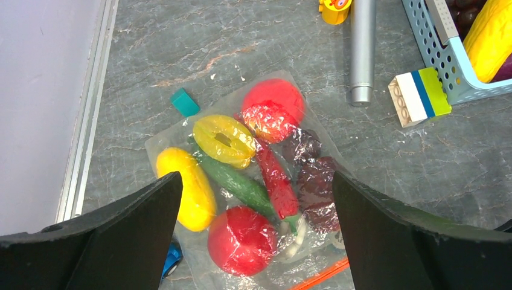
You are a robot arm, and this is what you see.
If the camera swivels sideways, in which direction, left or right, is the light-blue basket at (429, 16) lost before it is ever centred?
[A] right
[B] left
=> [B]
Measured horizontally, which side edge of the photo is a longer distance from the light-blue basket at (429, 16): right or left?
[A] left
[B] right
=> [A]
